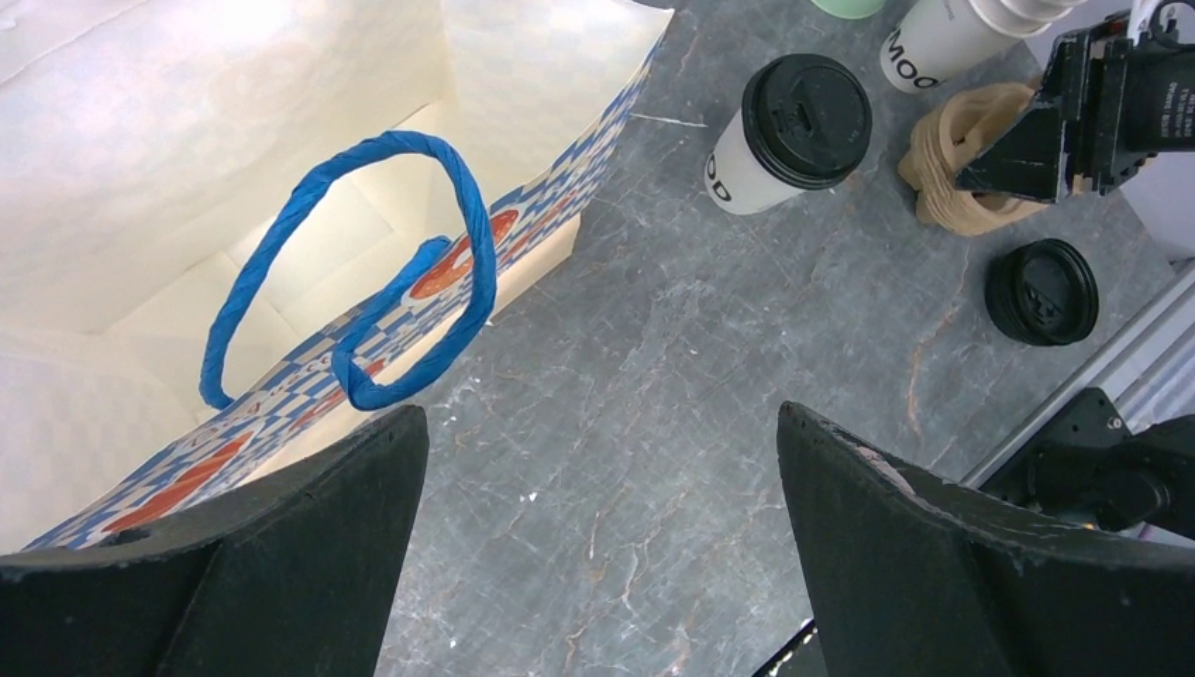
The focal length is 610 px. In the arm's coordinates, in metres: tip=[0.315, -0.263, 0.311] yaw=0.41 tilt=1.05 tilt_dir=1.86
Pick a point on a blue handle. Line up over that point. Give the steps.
Blue handle: pixel (371, 395)
Spot straight below the gripper: (516, 431)
Gap right in the image ~ -0.051 m
Gap up in the image ~ 0.004 m
Image right, in the arm's axes = (cos(yaw), sin(yaw)) = (cos(0.41), sin(0.41)) = (0.917, 0.399)
Image up, in the arm's axes = (-sin(yaw), cos(yaw)) = (-0.399, 0.917)
Move = gap right * image right + gap up * image up = -0.051 * (0.917, 0.399) + 0.004 * (-0.399, 0.917) = (-0.048, -0.017) m
Target = tip + move = (0.315, -0.263) + (-0.048, -0.017) = (0.267, -0.280) m
Length of the move = sqrt((-0.048)**2 + (-0.017)**2) = 0.051 m
Already lined up (within 0.02 m)? 0.051 >= 0.02, so no
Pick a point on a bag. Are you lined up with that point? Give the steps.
Bag: pixel (181, 102)
Spot straight below the gripper: (516, 431)
Gap right in the image ~ -0.153 m
Gap up in the image ~ 0.133 m
Image right, in the arm's axes = (cos(yaw), sin(yaw)) = (cos(0.41), sin(0.41)) = (0.917, 0.399)
Image up, in the arm's axes = (-sin(yaw), cos(yaw)) = (-0.399, 0.917)
Move = gap right * image right + gap up * image up = -0.153 * (0.917, 0.399) + 0.133 * (-0.399, 0.917) = (-0.193, 0.061) m
Target = tip + move = (0.315, -0.263) + (-0.193, 0.061) = (0.122, -0.202) m
Length of the move = sqrt((-0.193)**2 + 0.061**2) = 0.202 m
Lined up (within 0.02 m)? 0.202 >= 0.02, so no
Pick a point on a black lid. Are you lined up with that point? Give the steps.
Black lid: pixel (806, 106)
Spot straight below the gripper: (516, 431)
Gap right in the image ~ 0.170 m
Gap up in the image ~ 0.201 m
Image right, in the arm's axes = (cos(yaw), sin(yaw)) = (cos(0.41), sin(0.41)) = (0.917, 0.399)
Image up, in the arm's axes = (-sin(yaw), cos(yaw)) = (-0.399, 0.917)
Move = gap right * image right + gap up * image up = 0.170 * (0.917, 0.399) + 0.201 * (-0.399, 0.917) = (0.076, 0.252) m
Target = tip + move = (0.315, -0.263) + (0.076, 0.252) = (0.391, -0.011) m
Length of the move = sqrt(0.076**2 + 0.252**2) = 0.263 m
Lined up (within 0.02 m)? 0.263 >= 0.02, so no
